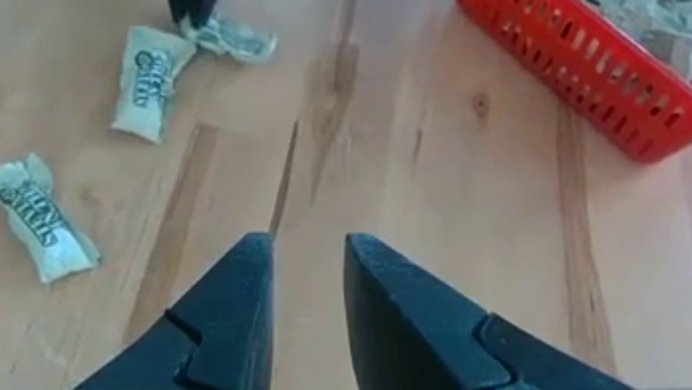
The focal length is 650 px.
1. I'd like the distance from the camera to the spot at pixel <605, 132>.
approx. 312 millimeters
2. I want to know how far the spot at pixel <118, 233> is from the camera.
approx. 252 millimeters
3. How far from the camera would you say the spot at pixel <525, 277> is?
approx. 273 millimeters
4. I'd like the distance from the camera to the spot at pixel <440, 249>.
approx. 273 millimeters
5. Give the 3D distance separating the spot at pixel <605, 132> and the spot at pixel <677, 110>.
approx. 43 millimeters
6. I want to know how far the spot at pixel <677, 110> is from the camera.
approx. 271 millimeters
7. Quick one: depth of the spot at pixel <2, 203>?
approx. 238 millimeters
